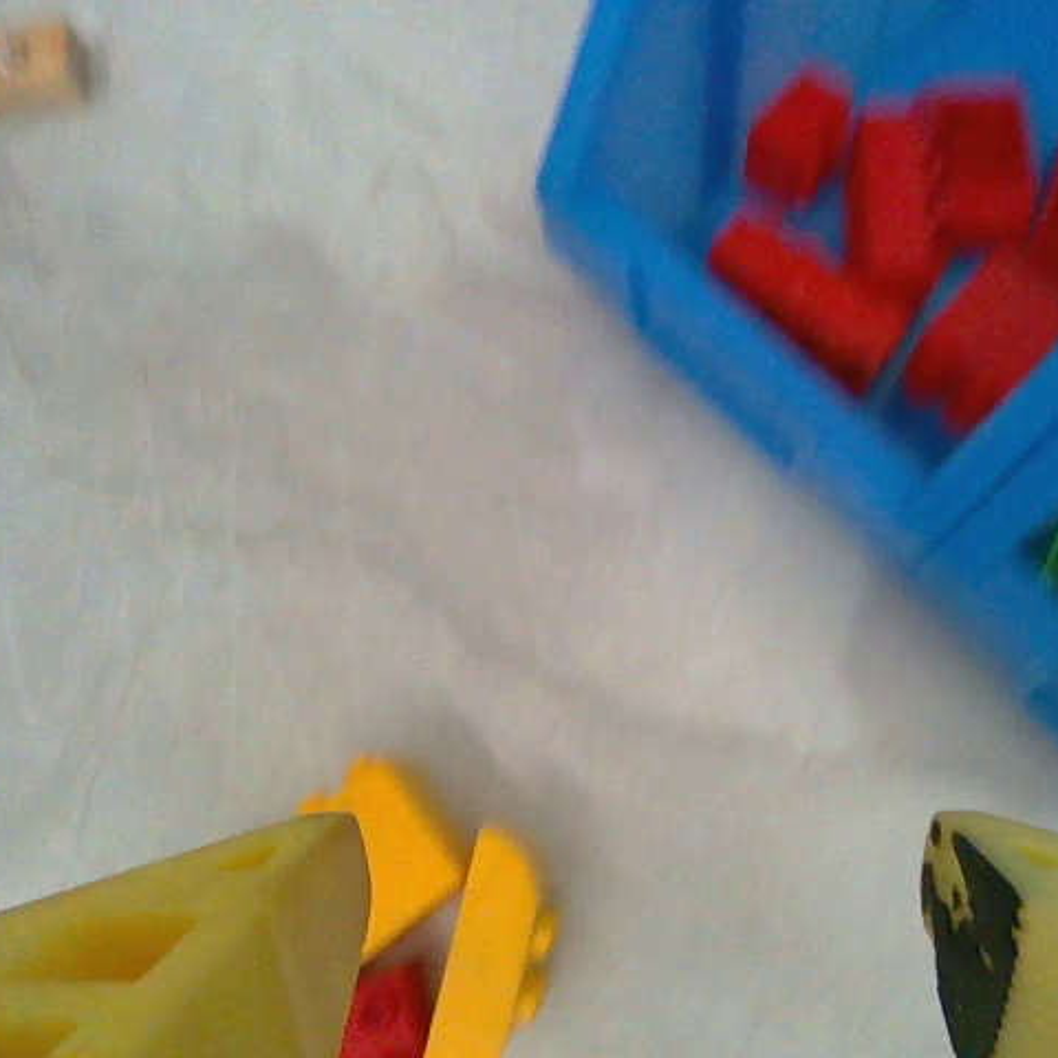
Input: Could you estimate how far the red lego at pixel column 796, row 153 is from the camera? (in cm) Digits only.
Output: 28.1
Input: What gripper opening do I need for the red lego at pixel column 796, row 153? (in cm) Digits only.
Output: 3.0
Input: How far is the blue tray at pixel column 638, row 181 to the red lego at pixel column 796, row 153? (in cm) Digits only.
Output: 5.7
